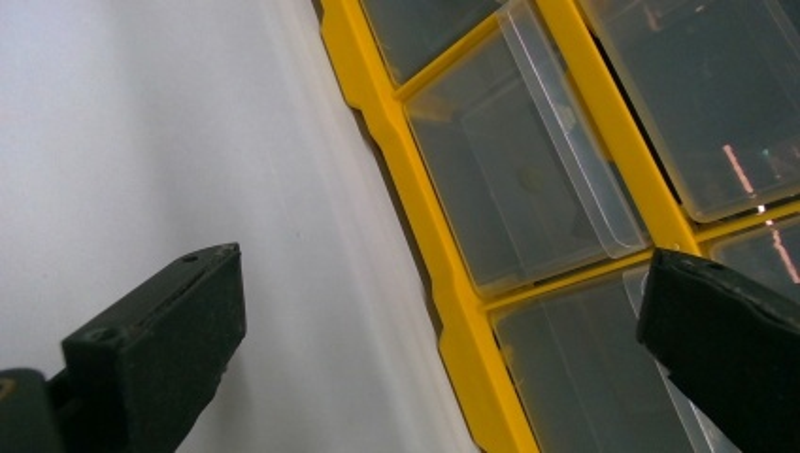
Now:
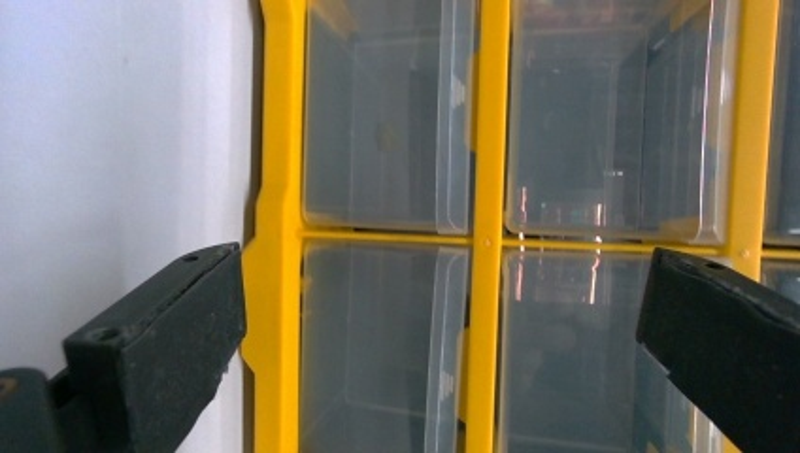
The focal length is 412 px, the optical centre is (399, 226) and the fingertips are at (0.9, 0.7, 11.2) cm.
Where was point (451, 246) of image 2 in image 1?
[635, 266]
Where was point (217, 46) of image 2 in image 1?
[354, 186]
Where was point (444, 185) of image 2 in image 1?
[595, 209]
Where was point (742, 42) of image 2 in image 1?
out of view
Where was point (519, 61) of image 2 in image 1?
[615, 50]
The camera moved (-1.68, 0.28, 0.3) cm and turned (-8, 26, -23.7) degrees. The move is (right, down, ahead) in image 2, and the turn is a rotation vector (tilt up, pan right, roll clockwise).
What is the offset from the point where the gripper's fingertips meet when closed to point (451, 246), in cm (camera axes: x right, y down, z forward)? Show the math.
Match in image 1: (635, 266)
Lens distortion: small
Without the rotation = (635, 266) rotated by (8, -26, 23.7) degrees = (410, 251)
Shift in x = 410 - 451 = -41 px
Pixels from centre = 410 - 399 = 11 px
Depth = (focal length × move right - pixels from centre × move ahead) / shift = (412 × (-1.68) - 11 × 0.3) / (-41) = (-692.16 - 3.3) / (-41) = -695.46 / (-41) = 17.0 cm
Right of the camera = (x - centre x) × depth / focal length = (451 - 399) × 17.0 / 412 = 2.1 cm
Down from the camera = (y - centre y) × depth / focal length = (246 - 226) × 17.0 / 412 = 0.8 cm
From the fingertips = (right, down, depth) - fingertips = (2.1, 0.8, 17.0) - (0.9, 0.7, 11.2) = (1.2, 0.1, 5.8) cm
Between the fingers? no
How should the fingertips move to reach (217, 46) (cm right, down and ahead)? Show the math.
Match in image 1: (354, 186)
Lens distortion: small
Without the rotation = (354, 186) rotated by (8, -26, 23.7) degrees = (180, 55)
Shift in x = 180 - 217 = -37 px
Pixels from centre = 180 - 399 = -219 px
Depth = (focal length × move right - pixels from centre × move ahead) / shift = (412 × (-1.68) - (-219) × 0.3) / (-37) = (-692.16 - (-65.7)) / (-37) = -626.46 / (-37) = 16.9 cm
Right of the camera = (x - centre x) × depth / focal length = (217 - 399) × 16.9 / 412 = -7.5 cm
Down from the camera = (y - centre y) × depth / focal length = (46 - 226) × 16.9 / 412 = -7.4 cm
From the fingertips = (right, down, depth) - fingertips = (-7.5, -7.4, 16.9) - (0.9, 0.7, 11.2) = (-8.4, -8.1, 5.7) cm
Between the fingers? no
